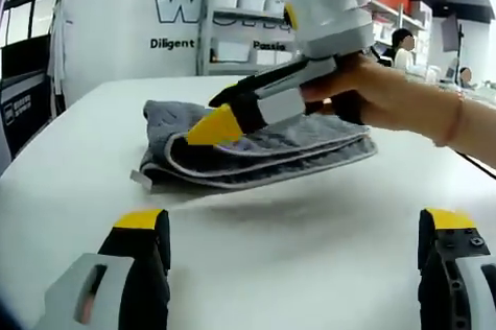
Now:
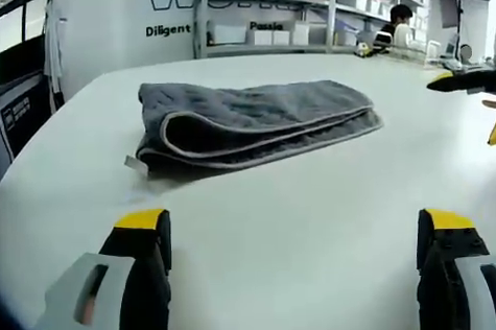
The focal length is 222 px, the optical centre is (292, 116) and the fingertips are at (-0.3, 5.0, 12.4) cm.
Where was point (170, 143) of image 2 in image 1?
[173, 161]
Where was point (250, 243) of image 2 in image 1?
[247, 259]
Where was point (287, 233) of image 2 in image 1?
[283, 250]
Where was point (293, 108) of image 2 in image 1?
[292, 133]
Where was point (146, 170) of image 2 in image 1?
[150, 184]
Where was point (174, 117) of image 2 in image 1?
[179, 137]
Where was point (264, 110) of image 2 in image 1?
[264, 134]
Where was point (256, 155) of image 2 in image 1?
[255, 177]
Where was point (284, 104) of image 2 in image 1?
[283, 130]
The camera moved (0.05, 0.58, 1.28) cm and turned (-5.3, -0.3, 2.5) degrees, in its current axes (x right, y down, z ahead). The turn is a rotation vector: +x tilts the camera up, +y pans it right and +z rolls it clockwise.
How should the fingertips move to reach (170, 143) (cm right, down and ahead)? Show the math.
Match in image 1: (173, 161)
Lens distortion: too large to triangulate
Depth by eye ≈ 16.3 cm
Right of the camera ≈ -10.2 cm
Down from the camera ≈ 2.3 cm
From the fingertips = (right, down, depth) - fingertips = (-10.2, 2.3, 16.3) - (-0.3, 5.0, 12.4) = (-9.9, -2.7, 3.9) cm
Between the fingers? no
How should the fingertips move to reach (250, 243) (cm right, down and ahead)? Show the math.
Match in image 1: (247, 259)
Lens distortion: too large to triangulate
Depth by eye ≈ 13.1 cm
Right of the camera ≈ -2.9 cm
Down from the camera ≈ 8.7 cm
From the fingertips = (right, down, depth) - fingertips = (-2.9, 8.7, 13.1) - (-0.3, 5.0, 12.4) = (-2.6, 3.7, 0.7) cm
Between the fingers? no
